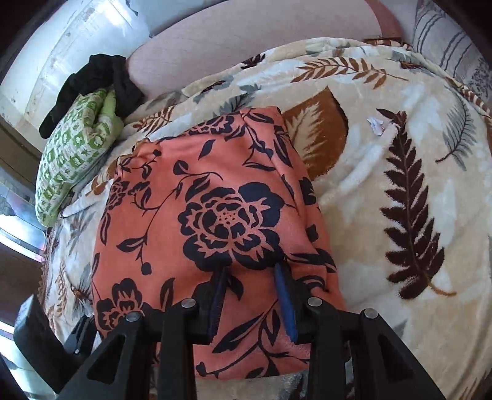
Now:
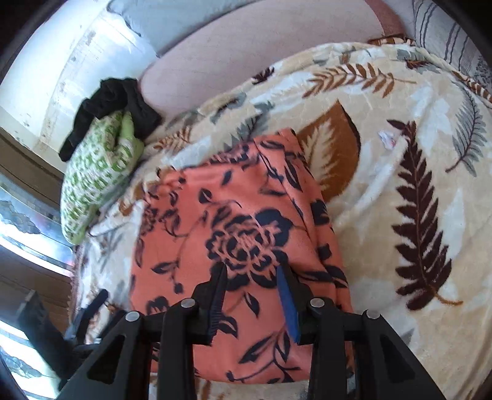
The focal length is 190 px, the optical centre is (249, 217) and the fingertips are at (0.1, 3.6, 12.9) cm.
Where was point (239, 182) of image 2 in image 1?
[220, 154]
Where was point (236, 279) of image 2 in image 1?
[214, 258]
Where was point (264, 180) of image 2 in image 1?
[249, 153]
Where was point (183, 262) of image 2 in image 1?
[152, 238]
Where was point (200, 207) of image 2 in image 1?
[174, 179]
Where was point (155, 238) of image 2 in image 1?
[123, 212]
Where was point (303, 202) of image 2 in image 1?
[294, 179]
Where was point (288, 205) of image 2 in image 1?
[278, 181]
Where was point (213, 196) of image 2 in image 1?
[190, 167]
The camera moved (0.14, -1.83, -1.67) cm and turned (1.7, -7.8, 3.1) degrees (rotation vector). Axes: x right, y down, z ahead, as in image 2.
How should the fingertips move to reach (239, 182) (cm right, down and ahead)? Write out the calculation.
Match in image 1: (220, 154)
Lens distortion: too large to triangulate
Estimated depth ≈ 17.6 cm
Right of the camera = (x - centre x) * depth / focal length = (239 - 249) * 17.6 / 190 = -0.9 cm
Down from the camera = (y - centre y) * depth / focal length = (182 - 217) * 17.6 / 190 = -3.2 cm
Offset = (right, down, depth) - fingertips = (-0.9, -3.2, 17.6) - (0.1, 3.6, 12.9) = (-1.0, -6.8, 4.7) cm
Is that point where the fingertips would close? no
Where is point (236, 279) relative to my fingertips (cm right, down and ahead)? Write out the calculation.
Match in image 1: (214, 258)
Lens distortion: too large to triangulate
Estimated depth ≈ 14.5 cm
Right of the camera ≈ -1.1 cm
Down from the camera ≈ 5.0 cm
Offset = (right, down, depth) - fingertips = (-1.1, 5.0, 14.5) - (0.1, 3.6, 12.9) = (-1.2, 1.4, 1.6) cm
Is that point where the fingertips would close? maybe
